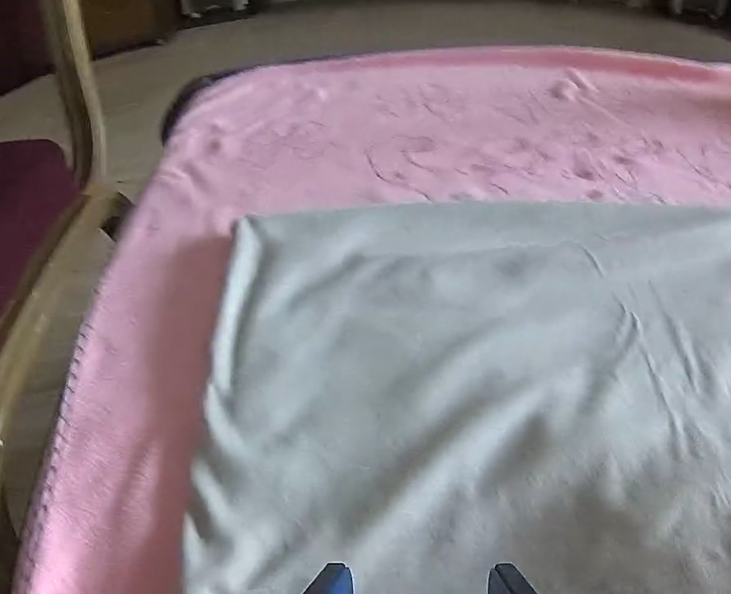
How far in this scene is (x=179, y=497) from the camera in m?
0.23

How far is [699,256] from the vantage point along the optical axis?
32.4 cm

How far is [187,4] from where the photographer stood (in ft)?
7.09

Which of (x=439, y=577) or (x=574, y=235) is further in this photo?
(x=574, y=235)

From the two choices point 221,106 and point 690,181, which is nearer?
point 690,181

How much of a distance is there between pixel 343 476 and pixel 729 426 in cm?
16.9

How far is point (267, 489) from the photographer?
223 mm

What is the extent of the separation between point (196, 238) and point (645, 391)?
0.27 meters

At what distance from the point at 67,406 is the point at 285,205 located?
0.18 meters

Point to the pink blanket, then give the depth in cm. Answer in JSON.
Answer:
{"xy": [497, 116], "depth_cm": 46.8}

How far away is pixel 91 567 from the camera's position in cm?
20.9

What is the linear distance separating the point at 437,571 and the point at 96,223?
0.34 m

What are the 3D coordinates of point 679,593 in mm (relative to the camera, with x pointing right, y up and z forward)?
(106, -96, 170)

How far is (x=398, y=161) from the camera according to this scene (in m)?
0.42

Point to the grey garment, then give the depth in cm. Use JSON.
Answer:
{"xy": [579, 379], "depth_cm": 25.8}

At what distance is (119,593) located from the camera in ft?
0.66

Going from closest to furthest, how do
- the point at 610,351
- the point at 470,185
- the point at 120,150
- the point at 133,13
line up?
the point at 610,351 < the point at 470,185 < the point at 120,150 < the point at 133,13

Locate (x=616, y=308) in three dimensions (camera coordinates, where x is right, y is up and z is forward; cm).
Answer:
(12.6, -0.2, 29.3)

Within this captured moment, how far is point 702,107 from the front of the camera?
500mm
